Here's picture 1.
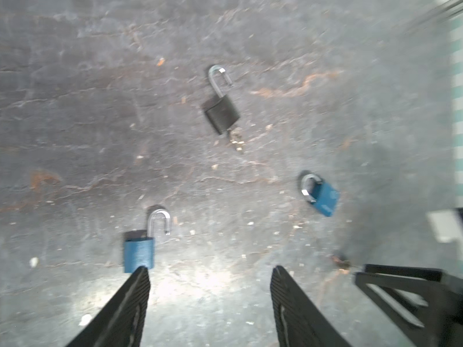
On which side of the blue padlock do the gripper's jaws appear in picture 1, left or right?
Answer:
left
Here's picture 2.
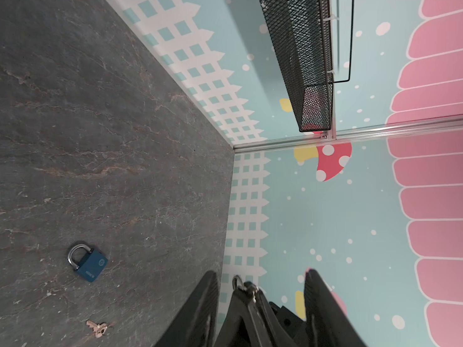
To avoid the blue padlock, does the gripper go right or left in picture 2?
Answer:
right
